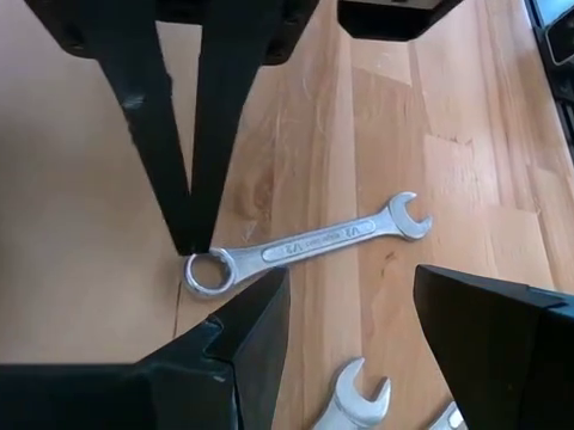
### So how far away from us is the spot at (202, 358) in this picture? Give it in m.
0.060 metres

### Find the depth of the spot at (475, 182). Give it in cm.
23.6 centimetres

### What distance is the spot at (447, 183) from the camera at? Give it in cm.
22.7 centimetres

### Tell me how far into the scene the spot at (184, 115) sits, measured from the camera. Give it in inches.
7.4 inches

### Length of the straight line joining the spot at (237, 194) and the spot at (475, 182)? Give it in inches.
6.0 inches

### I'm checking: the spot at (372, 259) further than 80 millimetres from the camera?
Yes

